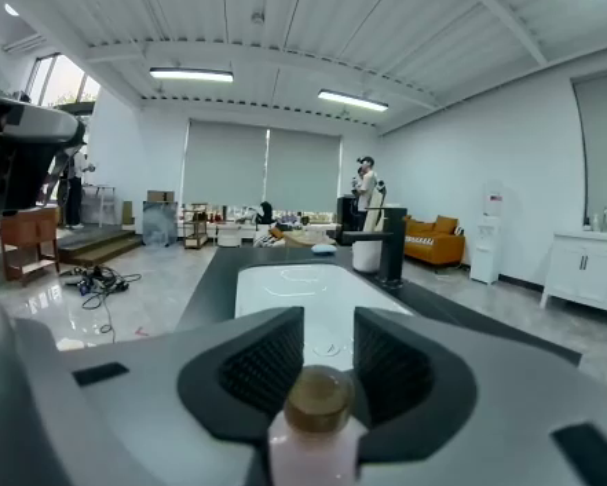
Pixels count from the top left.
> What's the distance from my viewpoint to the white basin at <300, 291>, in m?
Roughly 0.464 m from the viewpoint.
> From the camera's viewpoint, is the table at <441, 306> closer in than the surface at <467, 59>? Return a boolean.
True
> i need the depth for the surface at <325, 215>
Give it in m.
It's about 4.613 m away.
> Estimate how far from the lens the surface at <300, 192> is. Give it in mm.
About 4395 mm from the camera.
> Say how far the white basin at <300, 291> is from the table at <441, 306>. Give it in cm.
About 28.9 cm.
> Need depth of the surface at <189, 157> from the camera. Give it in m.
Close to 3.790 m.
